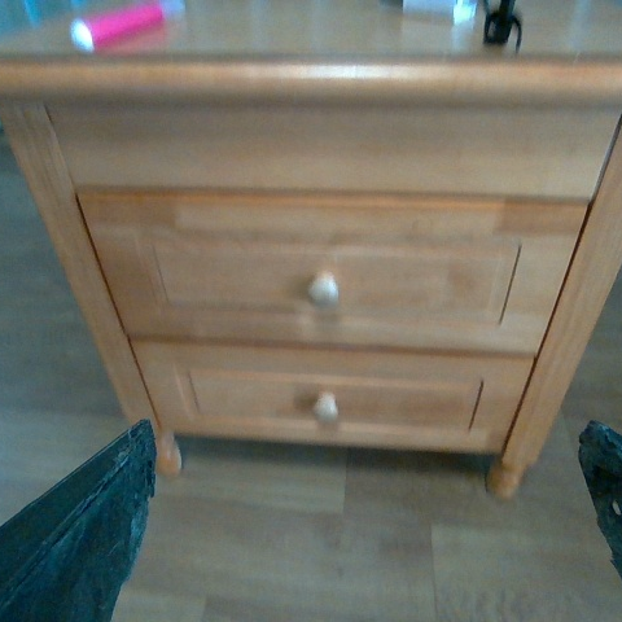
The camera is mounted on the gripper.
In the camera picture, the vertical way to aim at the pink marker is up.
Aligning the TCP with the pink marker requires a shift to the left.
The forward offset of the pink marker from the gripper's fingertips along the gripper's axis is 30 cm.
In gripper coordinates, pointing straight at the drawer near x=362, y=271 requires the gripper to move down.
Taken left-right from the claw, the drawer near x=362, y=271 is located 3 cm to the right.
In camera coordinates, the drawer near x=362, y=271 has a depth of 40 cm.
